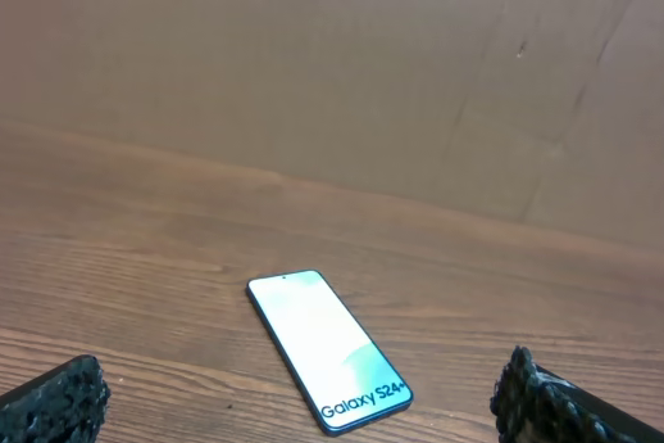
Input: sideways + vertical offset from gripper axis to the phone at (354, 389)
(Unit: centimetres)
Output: 3.2 cm right, then 15.6 cm down
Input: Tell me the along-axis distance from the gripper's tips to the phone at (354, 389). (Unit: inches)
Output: 5.6 in
